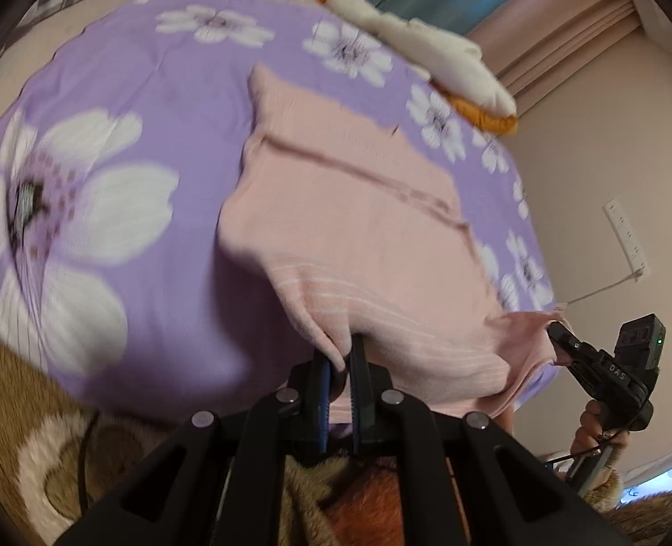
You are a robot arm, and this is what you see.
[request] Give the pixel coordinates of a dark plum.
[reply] not in frame
[request] Give me the direct distance from pixel (x=384, y=139) to the purple flowered bedspread at (x=133, y=129). (in centimetres) Number only.
[reply] 35.1
[request] For this image, is the pink knit garment at (x=356, y=214) less than 45 cm away from the camera?
[reply] yes
[request] i need the depth for pixel (x=571, y=189)
(in centimetres) Number only.
[reply] 101.8
